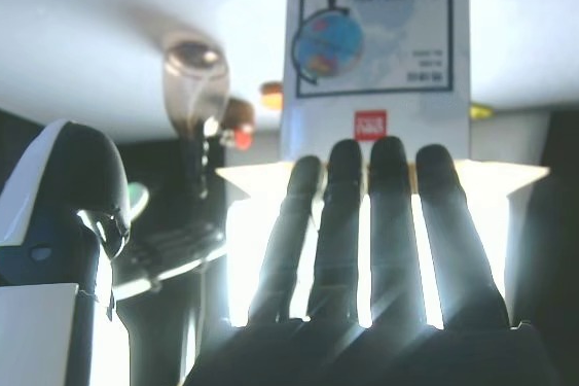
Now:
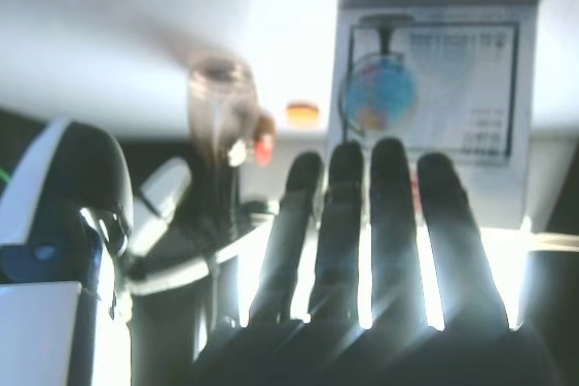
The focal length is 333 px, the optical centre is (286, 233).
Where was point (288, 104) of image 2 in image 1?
[261, 86]
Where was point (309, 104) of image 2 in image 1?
[277, 83]
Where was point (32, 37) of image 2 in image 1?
[25, 28]
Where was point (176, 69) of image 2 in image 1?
[152, 53]
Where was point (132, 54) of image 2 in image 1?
[112, 39]
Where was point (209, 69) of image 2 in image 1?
[183, 53]
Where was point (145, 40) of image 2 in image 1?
[121, 24]
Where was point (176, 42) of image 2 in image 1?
[147, 24]
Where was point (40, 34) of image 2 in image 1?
[31, 24]
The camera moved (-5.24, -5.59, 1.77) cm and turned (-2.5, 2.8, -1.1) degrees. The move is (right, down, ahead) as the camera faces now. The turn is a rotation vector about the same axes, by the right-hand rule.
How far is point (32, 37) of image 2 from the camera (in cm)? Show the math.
Same point in image 1: (25, 28)
Lens distortion: too large to triangulate
Depth by eye ≈ 30.7 cm
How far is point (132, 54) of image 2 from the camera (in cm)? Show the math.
Same point in image 1: (112, 39)
Lens distortion: small
With the camera's turn undone = (112, 39) rotated by (2.5, -2.8, 1.1) degrees = (90, 10)
Parallax in y = 10 - 54 = -44 px
Pixels from centre = 10 - 233 = -223 px
Depth = (focal length · move down - pixels from centre · move ahead) / parallax = (333 · (-5.59) - (-223) · 1.77) / (-44) = (-1861.47 - (-394.71)) / (-44) = -1466.76 / (-44) = 33.3 cm
